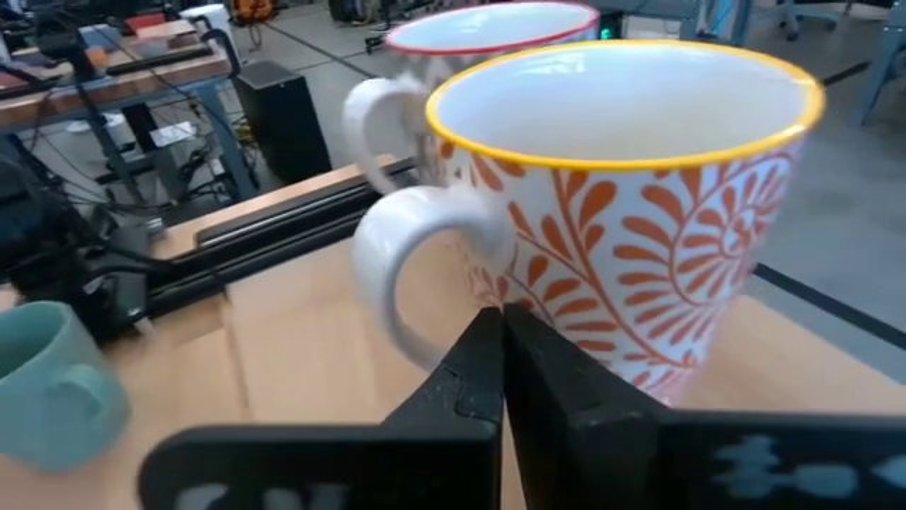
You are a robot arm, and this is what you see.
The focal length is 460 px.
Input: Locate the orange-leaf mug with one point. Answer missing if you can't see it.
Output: (623, 200)
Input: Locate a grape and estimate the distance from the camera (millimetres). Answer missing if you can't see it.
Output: missing
